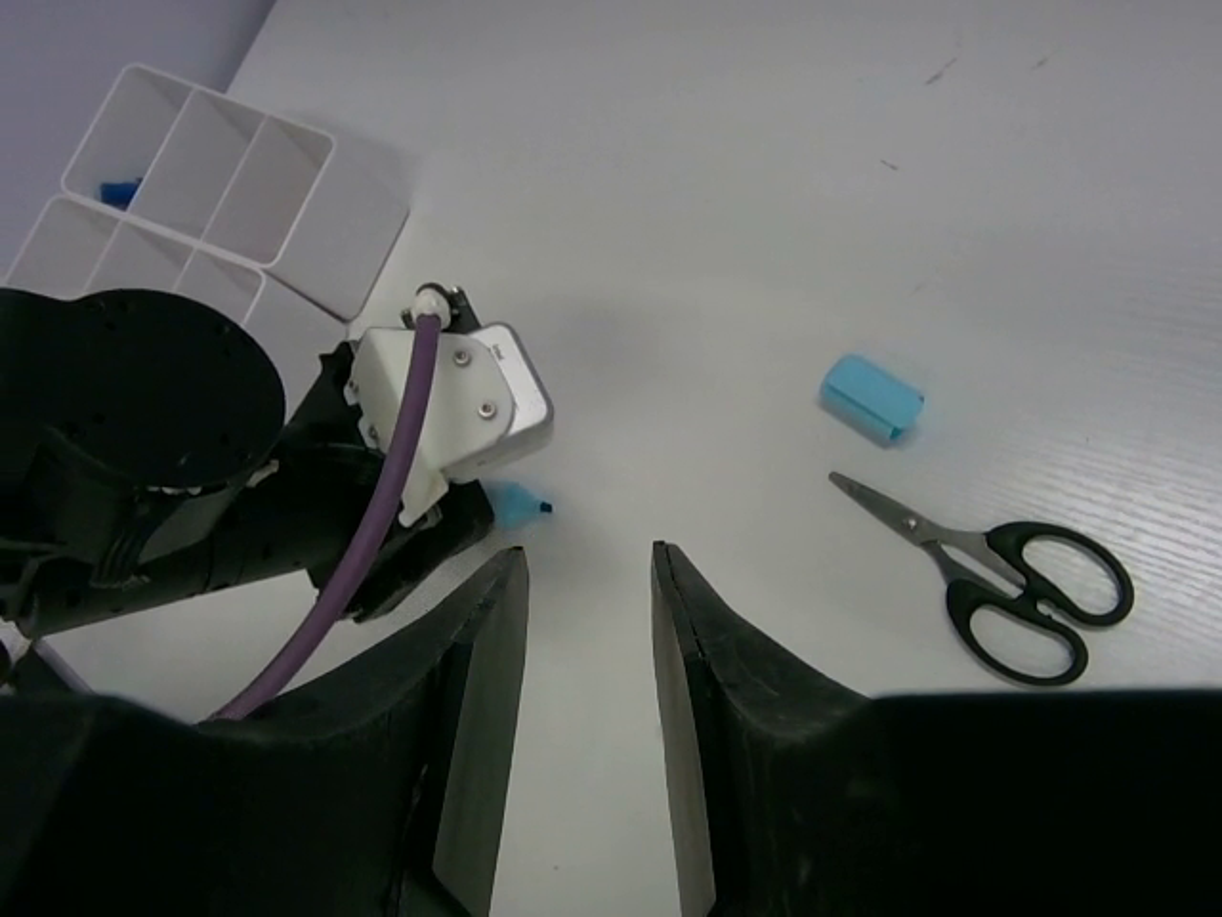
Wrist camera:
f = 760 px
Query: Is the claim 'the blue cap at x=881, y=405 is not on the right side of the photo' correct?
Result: no
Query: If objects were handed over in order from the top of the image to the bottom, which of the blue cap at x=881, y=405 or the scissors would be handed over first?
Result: the blue cap
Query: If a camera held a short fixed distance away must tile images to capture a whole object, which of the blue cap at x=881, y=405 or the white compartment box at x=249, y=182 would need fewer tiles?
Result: the blue cap
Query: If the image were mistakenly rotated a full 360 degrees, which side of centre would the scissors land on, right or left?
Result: right
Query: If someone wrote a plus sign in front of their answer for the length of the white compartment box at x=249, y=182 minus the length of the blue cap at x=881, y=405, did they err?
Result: no
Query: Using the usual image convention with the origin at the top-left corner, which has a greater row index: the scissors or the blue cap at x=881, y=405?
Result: the scissors
